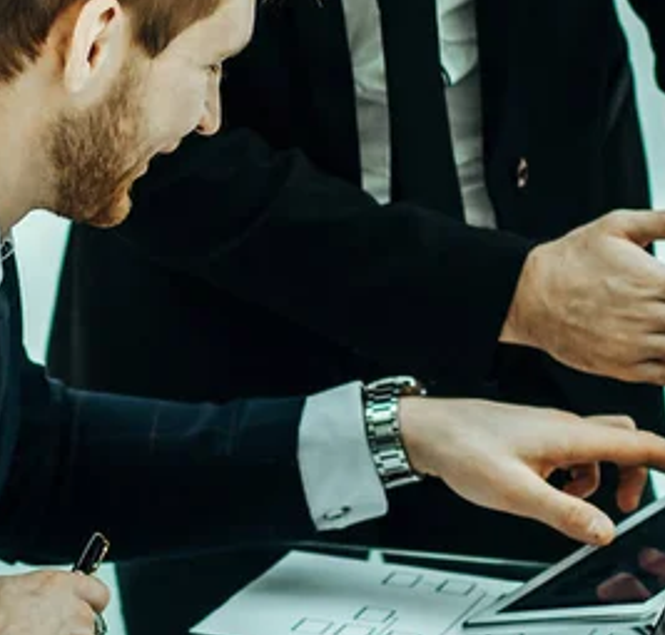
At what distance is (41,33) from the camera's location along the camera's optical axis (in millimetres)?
1428

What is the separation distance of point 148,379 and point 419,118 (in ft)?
1.21

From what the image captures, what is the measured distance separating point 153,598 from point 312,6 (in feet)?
1.85

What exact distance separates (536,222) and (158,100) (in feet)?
2.06

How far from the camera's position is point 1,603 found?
1435 millimetres

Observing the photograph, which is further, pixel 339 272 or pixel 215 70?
pixel 339 272

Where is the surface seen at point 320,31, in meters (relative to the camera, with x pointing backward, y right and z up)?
(-1.92, -0.01, 0.26)

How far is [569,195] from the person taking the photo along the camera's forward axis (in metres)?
2.07

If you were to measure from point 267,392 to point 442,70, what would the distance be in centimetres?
35

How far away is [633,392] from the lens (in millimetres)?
2111

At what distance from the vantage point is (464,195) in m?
2.04

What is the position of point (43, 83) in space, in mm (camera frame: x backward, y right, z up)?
(-1448, -200, 162)

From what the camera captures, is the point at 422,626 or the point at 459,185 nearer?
the point at 422,626

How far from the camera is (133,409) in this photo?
70.7 inches

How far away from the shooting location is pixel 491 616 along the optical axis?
64.9 inches

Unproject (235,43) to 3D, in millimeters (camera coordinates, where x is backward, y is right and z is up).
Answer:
(-1563, -73, 204)

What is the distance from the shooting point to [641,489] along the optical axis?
1.84 metres

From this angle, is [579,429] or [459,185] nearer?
[579,429]

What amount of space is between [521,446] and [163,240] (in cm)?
41

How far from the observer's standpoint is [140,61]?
149cm

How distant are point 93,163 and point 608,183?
2.58 feet
